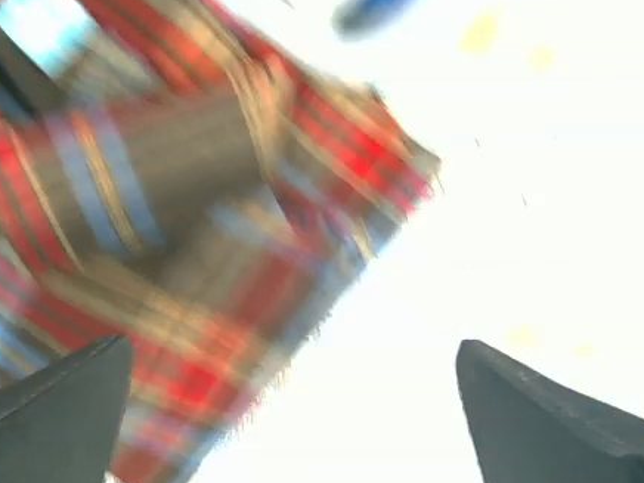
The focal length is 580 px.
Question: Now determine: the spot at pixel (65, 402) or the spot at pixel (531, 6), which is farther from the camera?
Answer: spot at pixel (531, 6)

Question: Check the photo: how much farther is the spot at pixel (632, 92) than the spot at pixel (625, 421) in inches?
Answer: 9.9

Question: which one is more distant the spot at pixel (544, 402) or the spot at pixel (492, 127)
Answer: spot at pixel (492, 127)

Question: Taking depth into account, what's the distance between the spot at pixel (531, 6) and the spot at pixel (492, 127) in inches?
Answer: 2.6

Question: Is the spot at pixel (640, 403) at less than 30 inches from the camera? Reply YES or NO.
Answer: YES

